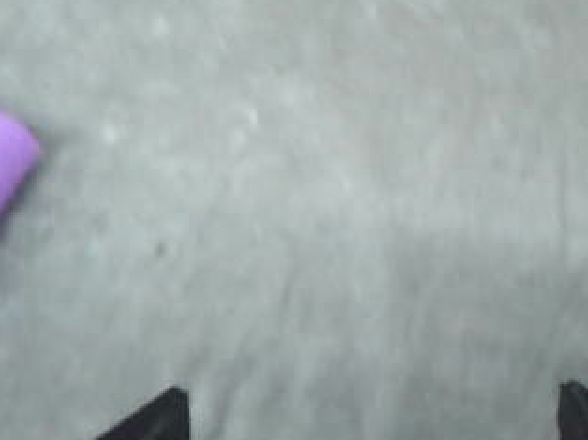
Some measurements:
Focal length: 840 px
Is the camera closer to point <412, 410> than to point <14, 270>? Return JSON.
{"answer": true}
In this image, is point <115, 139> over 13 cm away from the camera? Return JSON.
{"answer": true}
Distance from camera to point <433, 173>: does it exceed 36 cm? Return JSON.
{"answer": false}
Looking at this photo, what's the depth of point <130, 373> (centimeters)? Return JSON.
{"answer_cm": 26.3}
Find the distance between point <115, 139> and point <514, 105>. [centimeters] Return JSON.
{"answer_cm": 14.3}
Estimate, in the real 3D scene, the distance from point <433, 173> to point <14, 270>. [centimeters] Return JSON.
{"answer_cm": 14.4}
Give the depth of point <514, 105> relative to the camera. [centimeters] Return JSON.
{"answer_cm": 28.2}
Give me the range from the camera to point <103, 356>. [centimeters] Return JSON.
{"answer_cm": 26.9}
